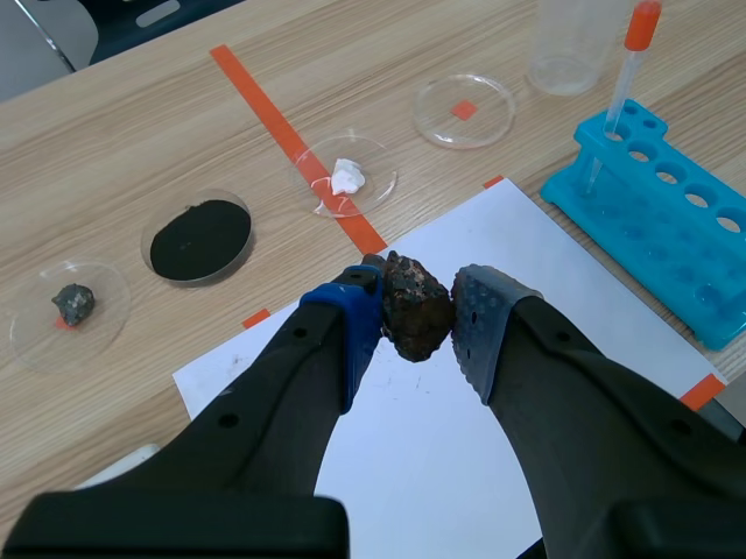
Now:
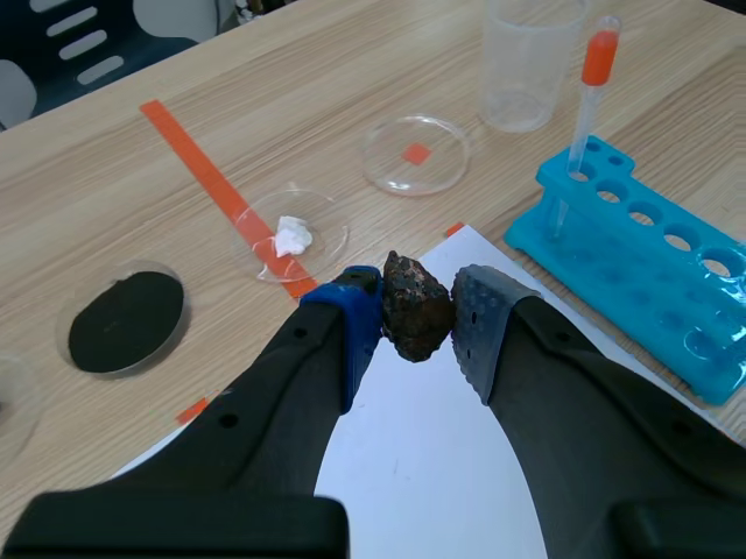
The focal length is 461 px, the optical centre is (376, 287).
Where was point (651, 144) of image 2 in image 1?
[690, 114]
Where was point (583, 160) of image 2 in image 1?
[619, 121]
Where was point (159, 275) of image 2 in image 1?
[227, 203]
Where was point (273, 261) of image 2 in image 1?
[329, 198]
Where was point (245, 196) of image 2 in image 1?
[305, 139]
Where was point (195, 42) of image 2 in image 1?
out of view
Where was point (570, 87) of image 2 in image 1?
[618, 55]
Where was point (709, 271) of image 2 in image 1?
[721, 227]
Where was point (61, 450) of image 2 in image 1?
[146, 341]
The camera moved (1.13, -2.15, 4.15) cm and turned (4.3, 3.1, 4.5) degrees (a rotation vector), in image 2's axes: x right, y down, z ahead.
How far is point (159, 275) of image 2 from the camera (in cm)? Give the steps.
Match in image 1: (227, 203)
Lens distortion: small
With the camera's turn undone = (227, 203) rotated by (-4.3, -3.1, -4.5) degrees = (196, 250)
Parallax in x = 196 - 159 = 37 px
Pixels from centre = 196 - 376 = -180 px
Depth = (focal length * move right - pixels from centre * move ahead) / parallax = (461 * 1.13 - (-180) * 4.15) / 37 = (520.93 - (-747)) / 37 = 1267.93 / 37 = 34.3 cm
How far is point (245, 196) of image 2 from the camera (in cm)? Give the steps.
Match in image 1: (305, 139)
Lens distortion: small
With the camera's turn undone = (305, 139) rotated by (-4.3, -3.1, -4.5) degrees = (271, 182)
Parallax in x = 271 - 245 = 26 px
Pixels from centre = 271 - 376 = -105 px
Depth = (focal length * move right - pixels from centre * move ahead) / parallax = (461 * 1.13 - (-105) * 4.15) / 26 = (520.93 - (-435.75)) / 26 = 956.68 / 26 = 36.8 cm
